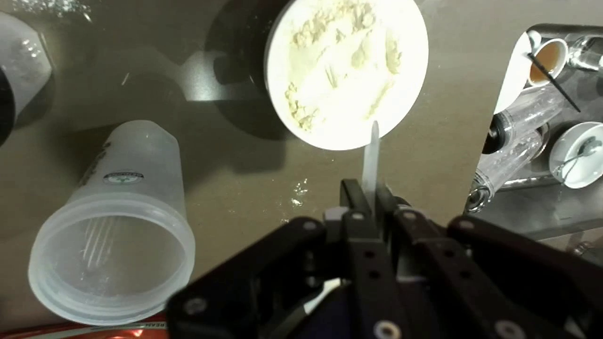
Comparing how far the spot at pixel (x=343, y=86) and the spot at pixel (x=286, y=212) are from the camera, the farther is the spot at pixel (x=286, y=212).
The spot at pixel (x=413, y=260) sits 10.7 cm from the camera.
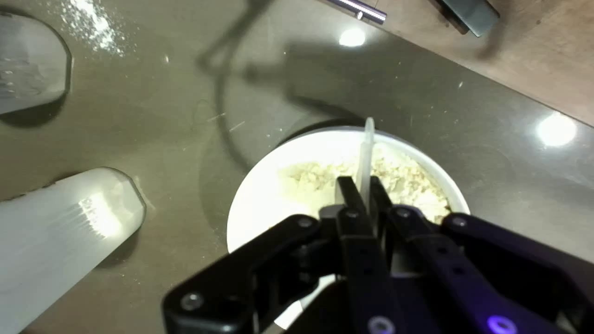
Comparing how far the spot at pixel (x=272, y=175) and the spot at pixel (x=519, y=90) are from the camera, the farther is the spot at pixel (x=519, y=90).
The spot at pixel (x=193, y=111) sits 28.7 cm from the camera.
